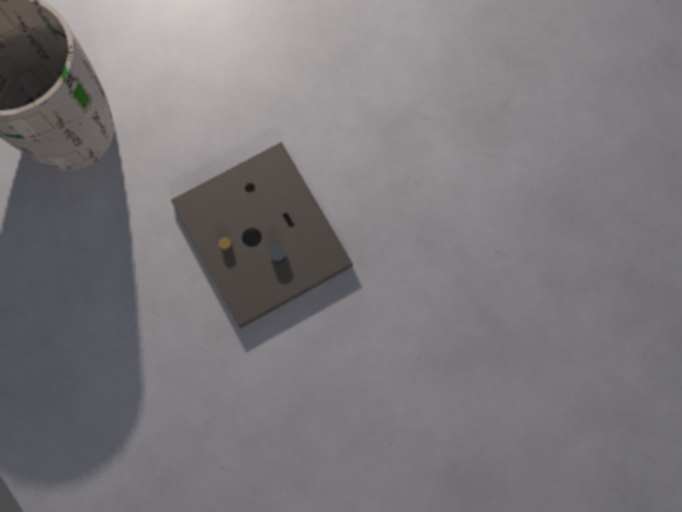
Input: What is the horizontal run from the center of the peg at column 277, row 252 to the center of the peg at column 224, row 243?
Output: 4 centimetres
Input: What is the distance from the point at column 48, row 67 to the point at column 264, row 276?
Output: 23 centimetres
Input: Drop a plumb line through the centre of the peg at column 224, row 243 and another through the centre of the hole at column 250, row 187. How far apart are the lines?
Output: 5 centimetres
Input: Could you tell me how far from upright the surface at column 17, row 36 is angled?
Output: 2°
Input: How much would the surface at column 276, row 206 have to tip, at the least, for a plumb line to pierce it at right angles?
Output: 0°
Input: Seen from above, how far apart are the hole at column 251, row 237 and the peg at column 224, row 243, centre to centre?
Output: 2 centimetres
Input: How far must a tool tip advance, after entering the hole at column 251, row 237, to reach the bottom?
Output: 1 centimetre
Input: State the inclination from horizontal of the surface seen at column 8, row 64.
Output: 86°
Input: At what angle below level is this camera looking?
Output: 76°
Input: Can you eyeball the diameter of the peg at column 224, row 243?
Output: 1 centimetre
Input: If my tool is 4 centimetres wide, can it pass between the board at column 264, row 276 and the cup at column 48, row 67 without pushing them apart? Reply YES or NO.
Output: YES
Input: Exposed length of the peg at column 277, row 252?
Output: 1 centimetre
